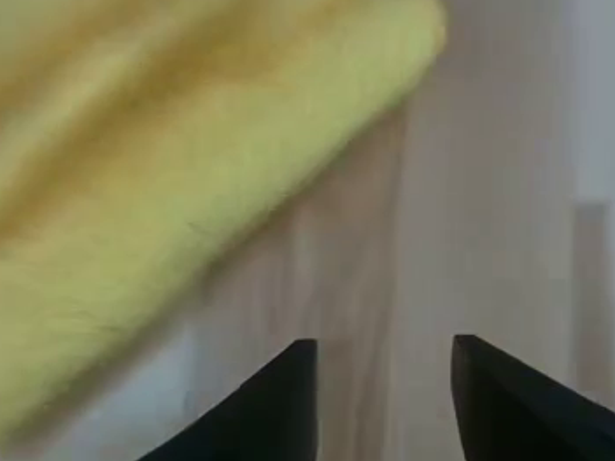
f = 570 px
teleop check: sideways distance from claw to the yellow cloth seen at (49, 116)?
Left: 7.1 centimeters.
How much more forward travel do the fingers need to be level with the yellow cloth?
Roughly 3.1 centimeters.
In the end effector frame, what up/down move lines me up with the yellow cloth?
Up: 4.3 centimeters.
